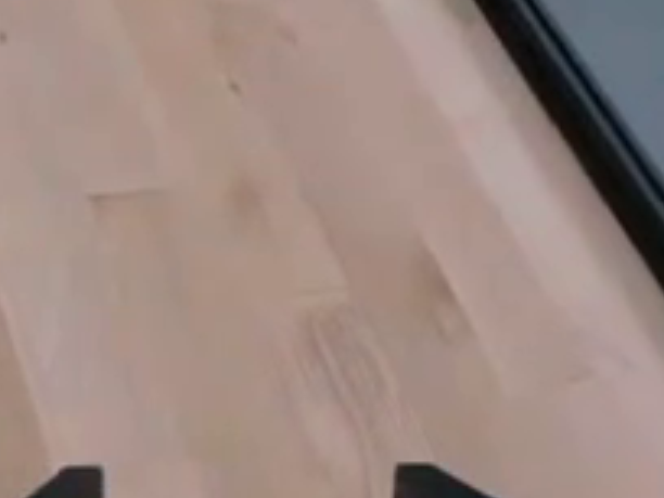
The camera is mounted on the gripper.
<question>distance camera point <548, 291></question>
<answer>Its depth is about 47.1 centimeters.</answer>
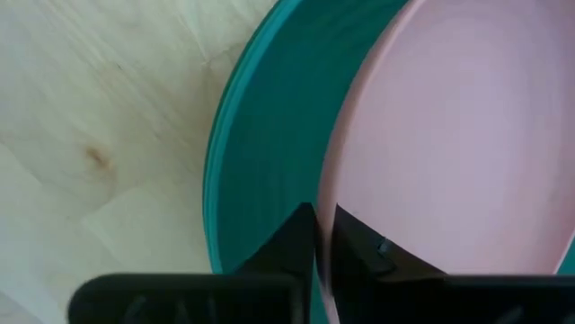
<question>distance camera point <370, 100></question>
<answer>Its depth is about 10.8 centimeters.</answer>
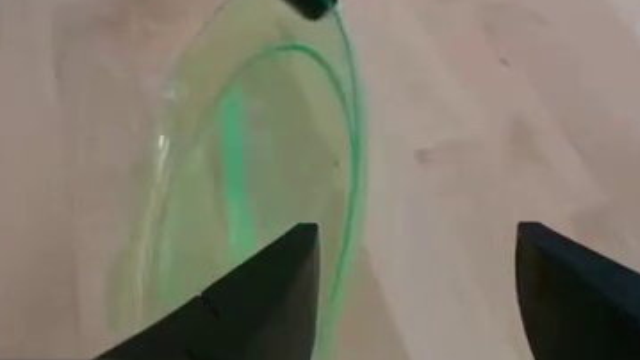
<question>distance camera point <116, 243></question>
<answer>Its depth is about 29.7 centimeters.</answer>
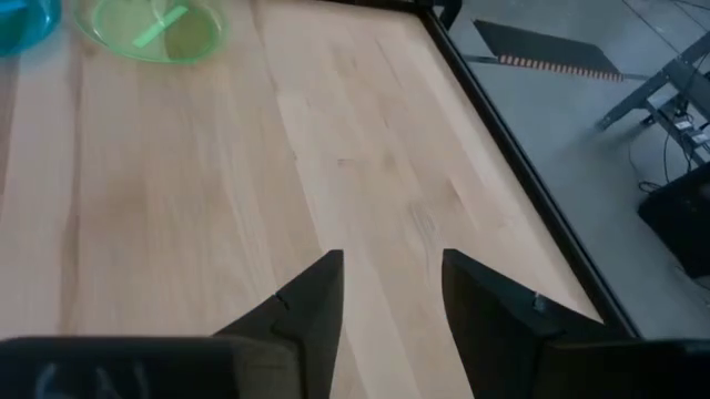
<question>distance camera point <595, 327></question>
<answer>Its depth is about 6.2 centimeters.</answer>
